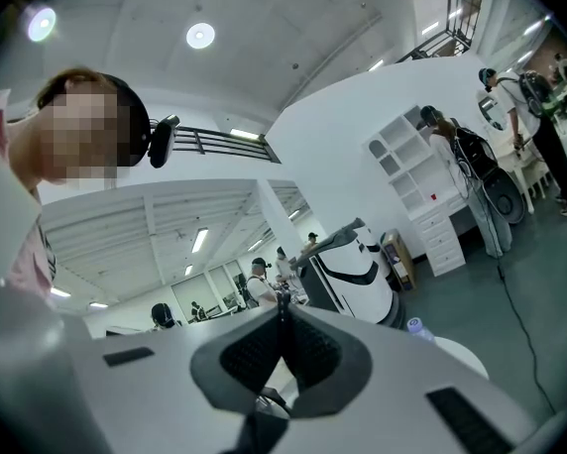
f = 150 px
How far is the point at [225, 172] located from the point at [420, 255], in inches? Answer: About 116 in.
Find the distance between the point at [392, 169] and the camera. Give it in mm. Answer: About 1613 mm.
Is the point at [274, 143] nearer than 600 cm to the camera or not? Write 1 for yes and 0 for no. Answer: 1
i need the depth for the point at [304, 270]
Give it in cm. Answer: About 136 cm.
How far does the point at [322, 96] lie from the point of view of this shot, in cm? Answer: About 206 cm.
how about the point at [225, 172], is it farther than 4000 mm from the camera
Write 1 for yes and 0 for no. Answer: 0
